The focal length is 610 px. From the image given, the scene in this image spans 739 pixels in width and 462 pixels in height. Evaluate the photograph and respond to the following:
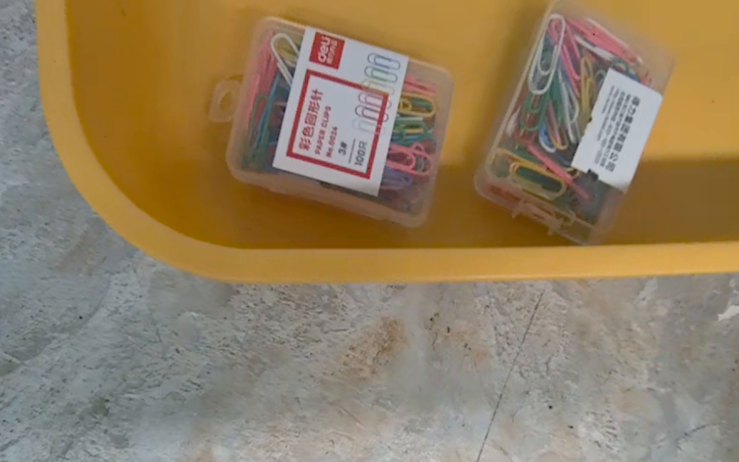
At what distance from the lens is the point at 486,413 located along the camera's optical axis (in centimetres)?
22.2

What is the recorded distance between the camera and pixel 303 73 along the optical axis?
0.722 feet

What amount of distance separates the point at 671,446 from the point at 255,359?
6.40 inches

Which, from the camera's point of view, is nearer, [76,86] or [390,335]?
[76,86]

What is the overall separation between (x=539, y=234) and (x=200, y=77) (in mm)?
136

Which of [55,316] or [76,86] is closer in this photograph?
[76,86]

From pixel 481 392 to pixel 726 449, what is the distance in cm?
10.1

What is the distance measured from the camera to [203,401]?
8.65 inches

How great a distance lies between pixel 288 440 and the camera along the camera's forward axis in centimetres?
21.7

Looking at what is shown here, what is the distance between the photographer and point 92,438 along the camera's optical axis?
21.5 centimetres

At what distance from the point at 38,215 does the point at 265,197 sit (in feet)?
0.263

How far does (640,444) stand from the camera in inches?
8.70

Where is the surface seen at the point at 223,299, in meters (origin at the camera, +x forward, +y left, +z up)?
(0.229, 0.052, -0.025)

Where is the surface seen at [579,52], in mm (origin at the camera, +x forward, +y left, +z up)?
(230, -76, 58)

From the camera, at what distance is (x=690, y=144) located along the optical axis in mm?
247

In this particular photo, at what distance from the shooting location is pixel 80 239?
0.765ft

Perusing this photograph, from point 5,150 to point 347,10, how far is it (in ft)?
0.434

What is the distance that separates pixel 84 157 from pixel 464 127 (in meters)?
0.135

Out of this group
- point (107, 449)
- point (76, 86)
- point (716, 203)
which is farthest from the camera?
point (716, 203)

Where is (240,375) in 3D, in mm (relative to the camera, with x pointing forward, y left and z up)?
(222, 46, -50)

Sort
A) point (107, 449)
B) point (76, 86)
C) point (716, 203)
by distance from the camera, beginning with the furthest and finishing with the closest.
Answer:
point (716, 203) > point (107, 449) > point (76, 86)

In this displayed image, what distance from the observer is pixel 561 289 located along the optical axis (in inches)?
9.22

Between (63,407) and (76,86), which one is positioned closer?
(76,86)
